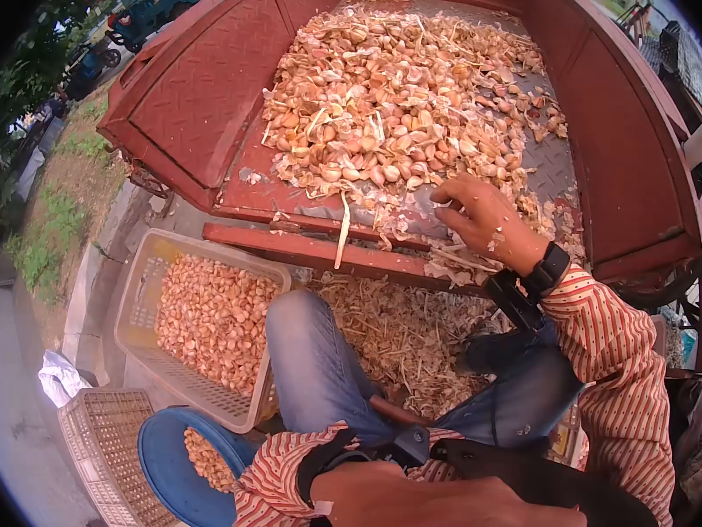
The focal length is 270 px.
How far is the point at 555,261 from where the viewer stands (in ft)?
0.64

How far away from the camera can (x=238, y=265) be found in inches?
26.44

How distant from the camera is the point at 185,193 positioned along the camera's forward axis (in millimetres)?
331

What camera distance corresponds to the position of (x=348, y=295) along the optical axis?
736mm

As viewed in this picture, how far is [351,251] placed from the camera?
0.36 meters

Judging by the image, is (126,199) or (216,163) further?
(126,199)

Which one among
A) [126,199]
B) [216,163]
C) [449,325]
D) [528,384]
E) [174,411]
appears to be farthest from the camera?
[126,199]

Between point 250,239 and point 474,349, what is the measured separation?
0.52 meters

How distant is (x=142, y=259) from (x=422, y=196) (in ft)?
2.72

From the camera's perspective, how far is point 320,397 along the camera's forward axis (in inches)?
15.05

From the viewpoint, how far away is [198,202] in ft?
1.20

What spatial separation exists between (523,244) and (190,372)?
2.802 feet

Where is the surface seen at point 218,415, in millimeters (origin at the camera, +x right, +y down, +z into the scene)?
(-303, 338, 484)

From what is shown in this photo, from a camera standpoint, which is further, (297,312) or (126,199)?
(126,199)

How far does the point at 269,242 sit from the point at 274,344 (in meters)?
0.17

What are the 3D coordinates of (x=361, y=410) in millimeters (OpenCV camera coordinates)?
(17, 244, 403)

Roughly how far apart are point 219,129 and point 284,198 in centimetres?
17.3

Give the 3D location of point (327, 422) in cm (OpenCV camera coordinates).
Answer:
(-4.0, 25.2, 37.4)

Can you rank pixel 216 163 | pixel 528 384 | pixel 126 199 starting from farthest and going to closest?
pixel 126 199 → pixel 216 163 → pixel 528 384

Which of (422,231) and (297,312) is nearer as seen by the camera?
(422,231)

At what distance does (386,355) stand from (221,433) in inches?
17.55

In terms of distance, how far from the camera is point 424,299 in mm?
663

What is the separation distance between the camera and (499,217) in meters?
0.22
